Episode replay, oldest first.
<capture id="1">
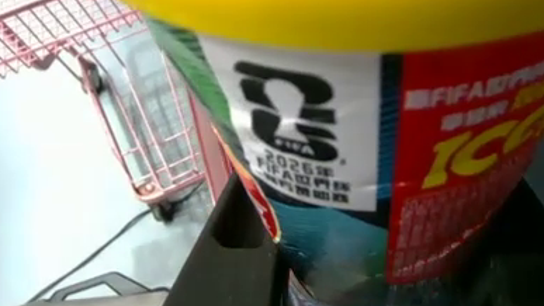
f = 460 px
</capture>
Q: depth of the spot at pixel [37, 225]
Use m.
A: About 1.37 meters.
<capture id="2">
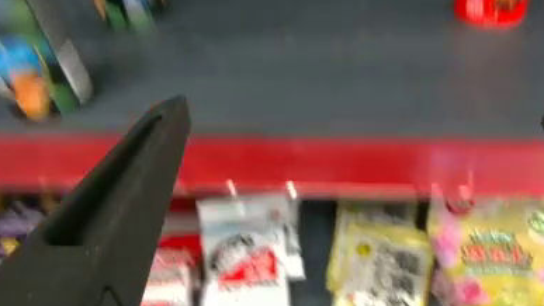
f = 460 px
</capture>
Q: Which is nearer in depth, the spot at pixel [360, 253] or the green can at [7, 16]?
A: the green can at [7, 16]
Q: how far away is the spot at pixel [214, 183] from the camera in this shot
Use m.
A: It's roughly 0.35 meters from the lens.
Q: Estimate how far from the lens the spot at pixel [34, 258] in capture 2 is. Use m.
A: About 0.08 meters.
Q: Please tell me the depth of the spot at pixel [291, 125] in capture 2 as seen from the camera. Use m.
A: The camera is 0.34 meters from the spot at pixel [291, 125] in capture 2.
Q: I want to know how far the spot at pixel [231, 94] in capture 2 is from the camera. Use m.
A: It's about 0.38 meters away.
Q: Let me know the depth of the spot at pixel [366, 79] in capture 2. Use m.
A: 0.37 meters, roughly.
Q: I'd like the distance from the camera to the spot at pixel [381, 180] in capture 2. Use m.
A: It's roughly 0.32 meters from the lens.
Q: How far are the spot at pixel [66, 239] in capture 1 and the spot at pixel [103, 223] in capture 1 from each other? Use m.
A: Roughly 0.10 meters.
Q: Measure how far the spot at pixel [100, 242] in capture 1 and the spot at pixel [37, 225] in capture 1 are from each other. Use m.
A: 0.19 meters or so.
